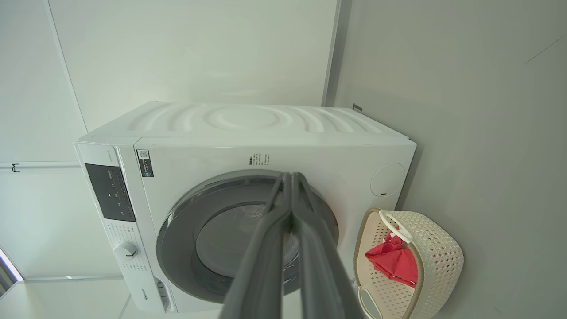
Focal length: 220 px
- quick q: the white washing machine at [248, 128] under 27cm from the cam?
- no
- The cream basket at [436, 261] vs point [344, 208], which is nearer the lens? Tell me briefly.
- It looks like the cream basket at [436, 261] is nearer.
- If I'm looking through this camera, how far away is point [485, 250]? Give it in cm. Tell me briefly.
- Estimated at 41.4cm.
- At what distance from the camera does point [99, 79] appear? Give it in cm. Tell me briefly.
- About 86.7cm from the camera.
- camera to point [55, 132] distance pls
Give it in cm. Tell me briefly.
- 90.9cm from the camera.
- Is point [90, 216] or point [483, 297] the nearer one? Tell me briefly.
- The nearer one is point [483, 297].
